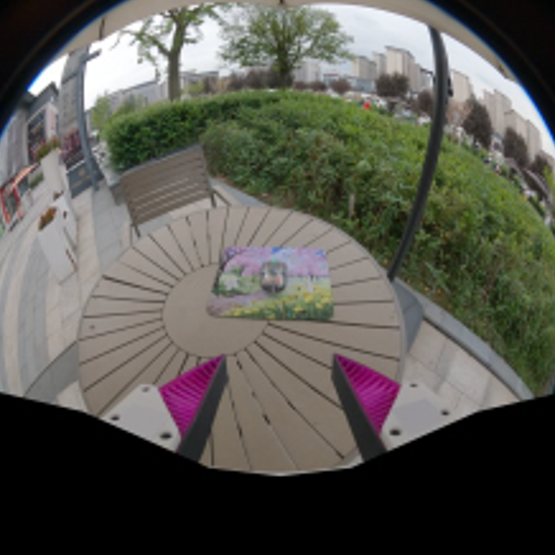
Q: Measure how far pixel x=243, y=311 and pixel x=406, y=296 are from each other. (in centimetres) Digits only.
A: 119.5
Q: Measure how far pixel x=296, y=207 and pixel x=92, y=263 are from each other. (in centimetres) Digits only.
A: 226.2
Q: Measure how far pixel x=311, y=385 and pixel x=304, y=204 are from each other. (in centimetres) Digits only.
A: 194.4
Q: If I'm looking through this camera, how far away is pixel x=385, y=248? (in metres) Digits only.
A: 1.649
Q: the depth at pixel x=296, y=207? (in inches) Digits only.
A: 84.2
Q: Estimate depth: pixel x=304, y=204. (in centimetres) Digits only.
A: 207.3
